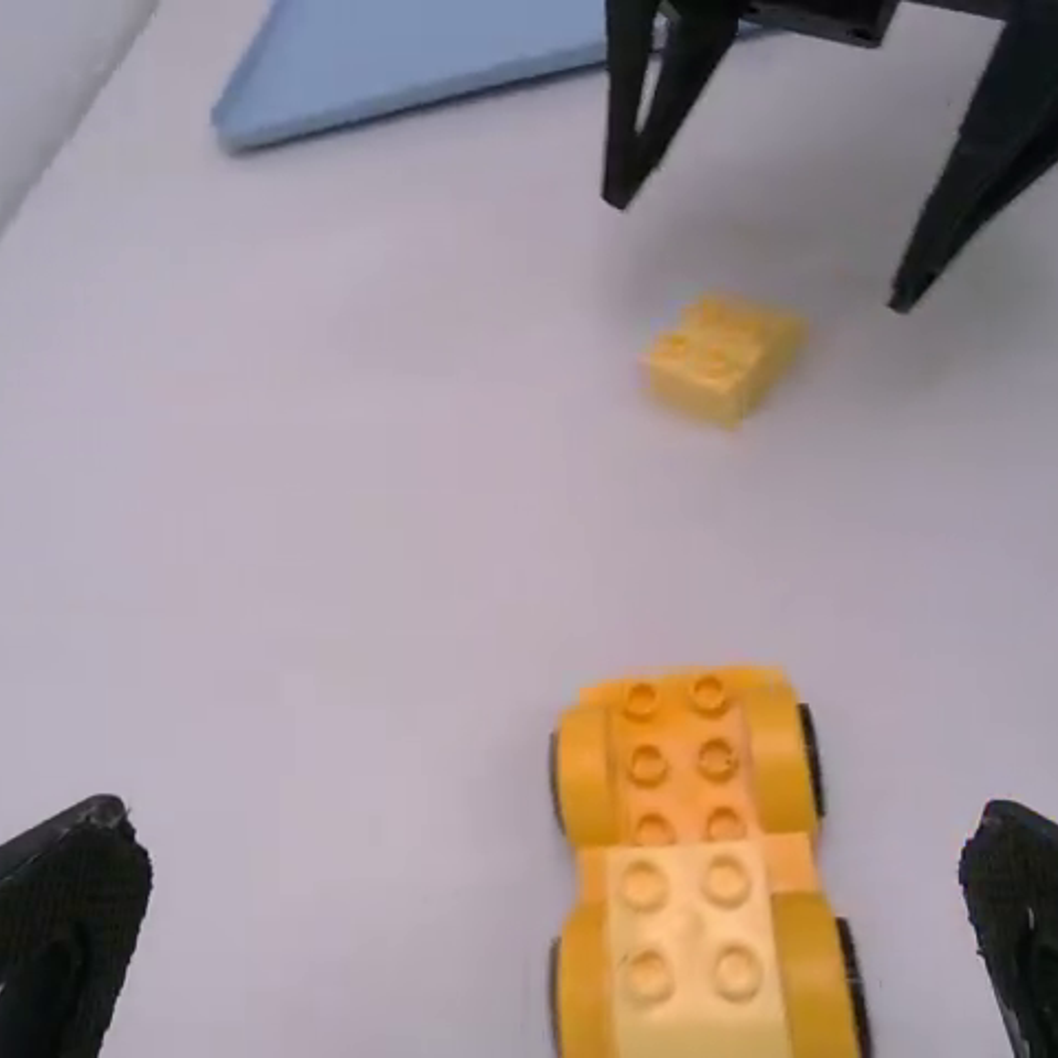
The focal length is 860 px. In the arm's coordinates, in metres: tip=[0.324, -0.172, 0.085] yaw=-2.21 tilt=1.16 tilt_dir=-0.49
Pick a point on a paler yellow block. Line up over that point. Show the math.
Paler yellow block: at (693, 959)
Spot straight below the gripper: (696, 996)
Gap right in the picture ≈ -0.001 m
Gap up in the picture ≈ 0.006 m
Picture right, in the arm's axes = (cos(yaw), sin(yaw)) = (cos(-2.21), sin(-2.21)) = (-0.597, -0.803)
Picture up, in the arm's axes = (-sin(yaw), cos(yaw)) = (0.803, -0.597)
Move = gap right · picture right + gap up · picture up = -0.001 · (-0.597, -0.803) + 0.006 · (0.803, -0.597) = (0.005, -0.003) m
Goal = tip + move = (0.324, -0.172) + (0.005, -0.003) = (0.329, -0.175) m
Distance to move = √(0.005² + (-0.003)²) = 0.006 m
Lined up before the move (within 0.02 m)? 0.006 < 0.02, so yes
